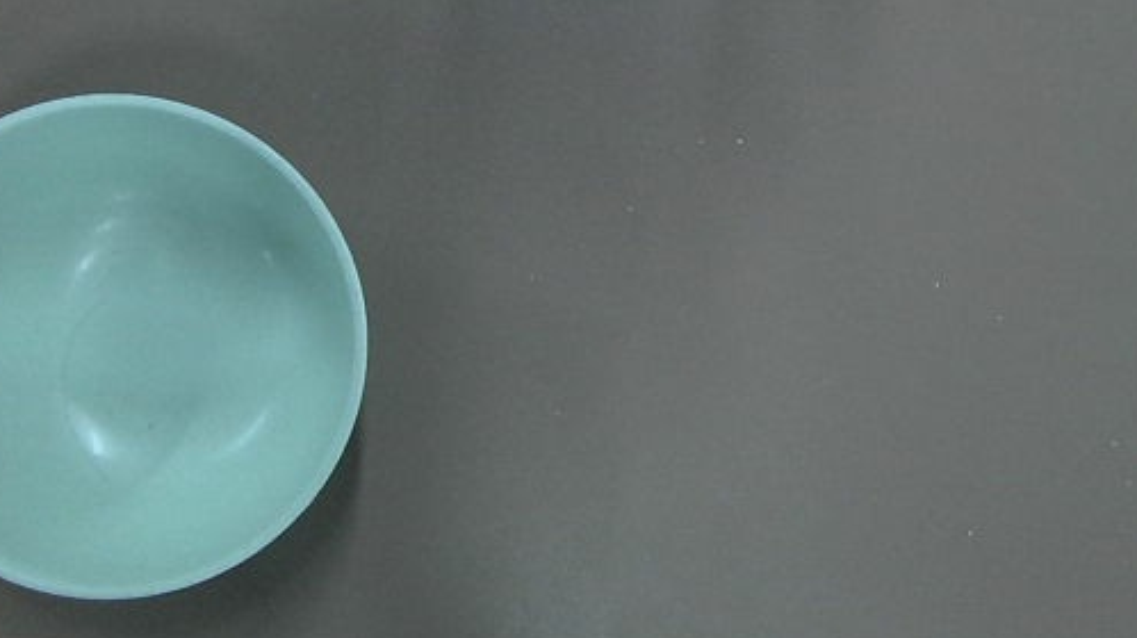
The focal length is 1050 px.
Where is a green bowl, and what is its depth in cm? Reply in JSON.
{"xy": [112, 331], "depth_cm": 32.9}
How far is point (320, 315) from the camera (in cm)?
31.5
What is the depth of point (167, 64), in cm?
33.7
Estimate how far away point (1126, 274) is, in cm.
35.9
